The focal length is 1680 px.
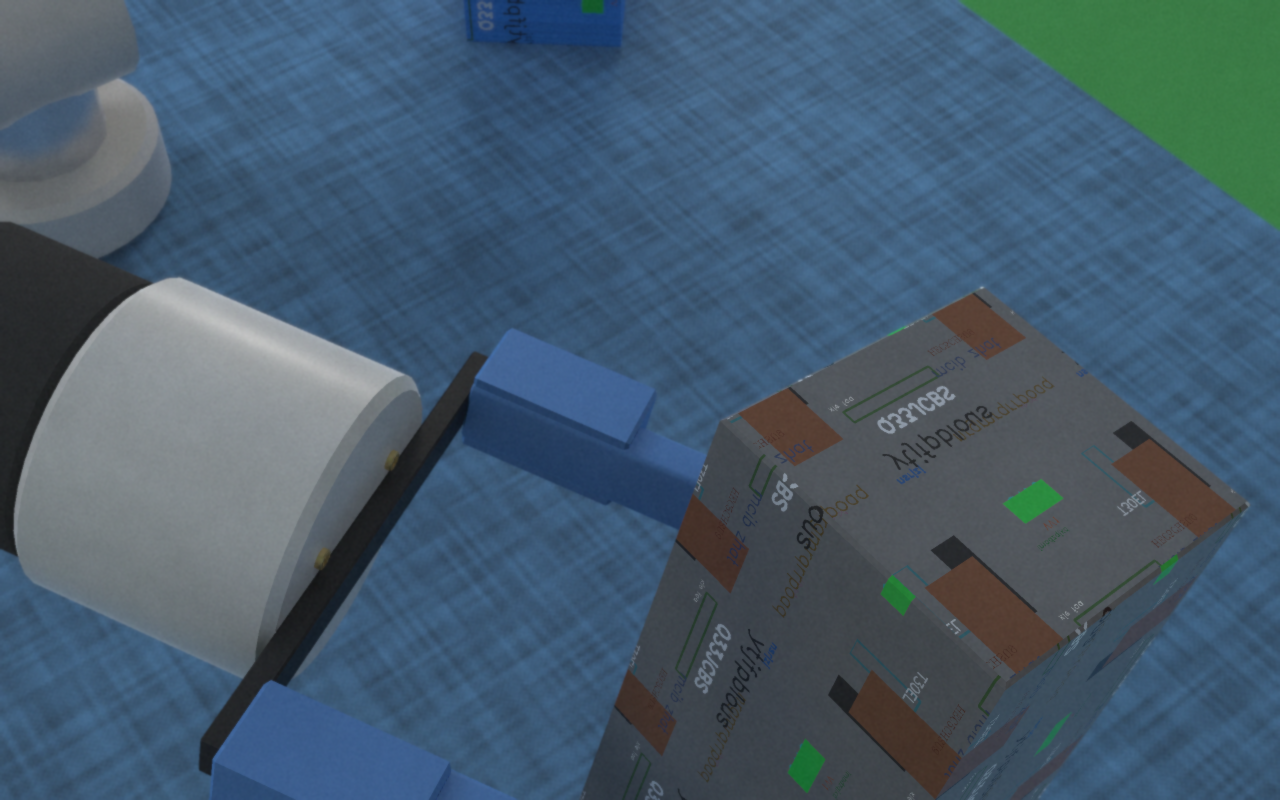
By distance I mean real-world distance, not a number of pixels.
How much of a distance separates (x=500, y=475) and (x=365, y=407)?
0.922ft

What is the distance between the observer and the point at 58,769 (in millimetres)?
562

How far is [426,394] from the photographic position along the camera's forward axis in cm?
66.6

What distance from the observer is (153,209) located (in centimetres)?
71.9

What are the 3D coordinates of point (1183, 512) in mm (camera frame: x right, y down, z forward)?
(100, 21, 309)

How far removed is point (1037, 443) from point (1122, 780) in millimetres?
288

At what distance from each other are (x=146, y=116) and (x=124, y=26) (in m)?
0.065

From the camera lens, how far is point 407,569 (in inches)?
24.13

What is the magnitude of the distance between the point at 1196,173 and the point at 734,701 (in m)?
0.506

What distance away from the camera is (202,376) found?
35.7 cm

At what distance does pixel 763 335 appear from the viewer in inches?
27.03

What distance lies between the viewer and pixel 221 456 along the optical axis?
0.350 m

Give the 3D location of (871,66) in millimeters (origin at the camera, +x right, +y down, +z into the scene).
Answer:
(109, -158, 795)

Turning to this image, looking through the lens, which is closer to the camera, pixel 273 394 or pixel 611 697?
pixel 273 394

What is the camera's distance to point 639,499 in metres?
0.418

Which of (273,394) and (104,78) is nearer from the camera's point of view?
(273,394)

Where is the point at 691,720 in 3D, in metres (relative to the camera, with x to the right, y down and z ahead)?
(0.010, 0.065, 0.340)

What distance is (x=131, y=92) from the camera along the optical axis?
2.384 ft

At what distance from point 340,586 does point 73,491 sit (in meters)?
0.060

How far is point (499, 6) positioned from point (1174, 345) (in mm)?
342

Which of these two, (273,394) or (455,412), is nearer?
(273,394)

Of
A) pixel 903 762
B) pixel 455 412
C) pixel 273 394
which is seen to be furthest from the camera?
pixel 455 412

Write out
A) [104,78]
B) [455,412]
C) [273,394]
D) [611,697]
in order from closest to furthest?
[273,394] → [455,412] → [611,697] → [104,78]
